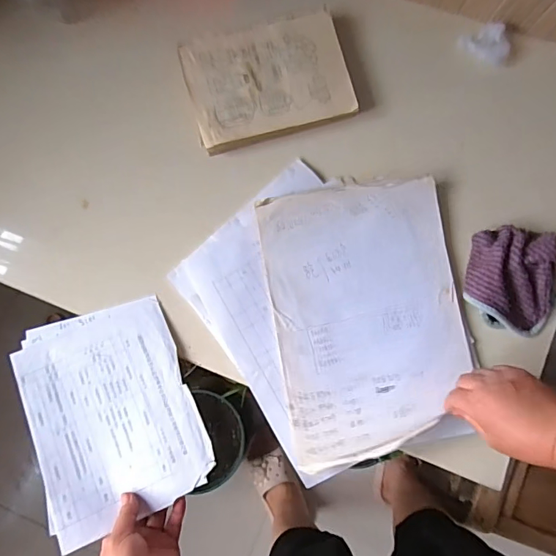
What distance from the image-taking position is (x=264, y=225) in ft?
1.66

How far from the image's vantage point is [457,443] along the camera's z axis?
49.2 cm

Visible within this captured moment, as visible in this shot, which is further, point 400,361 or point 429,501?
point 429,501

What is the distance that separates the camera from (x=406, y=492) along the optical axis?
0.88 meters

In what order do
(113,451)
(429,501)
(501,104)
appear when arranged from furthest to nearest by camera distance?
1. (429,501)
2. (501,104)
3. (113,451)

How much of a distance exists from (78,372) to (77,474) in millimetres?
102

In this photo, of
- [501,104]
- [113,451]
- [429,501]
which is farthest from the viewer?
[429,501]

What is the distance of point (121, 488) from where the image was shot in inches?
18.12

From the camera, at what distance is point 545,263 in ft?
1.55

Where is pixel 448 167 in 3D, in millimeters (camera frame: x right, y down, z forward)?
(201, -130, 523)

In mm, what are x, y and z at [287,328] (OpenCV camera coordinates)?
(11, 56, 499)

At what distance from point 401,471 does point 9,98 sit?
3.238 ft

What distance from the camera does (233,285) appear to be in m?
0.51

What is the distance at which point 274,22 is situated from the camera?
1.718 ft

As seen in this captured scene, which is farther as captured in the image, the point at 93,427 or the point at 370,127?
the point at 370,127

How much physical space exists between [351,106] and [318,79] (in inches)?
1.91

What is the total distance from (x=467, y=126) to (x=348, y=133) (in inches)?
5.50

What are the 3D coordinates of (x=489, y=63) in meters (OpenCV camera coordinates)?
(0.253, -0.255, 0.528)

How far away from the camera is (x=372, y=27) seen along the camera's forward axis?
0.54 metres

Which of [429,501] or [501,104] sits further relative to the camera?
[429,501]

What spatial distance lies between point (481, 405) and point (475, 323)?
0.427ft

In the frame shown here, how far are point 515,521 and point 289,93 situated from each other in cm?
85.5

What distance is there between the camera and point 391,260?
51.2cm
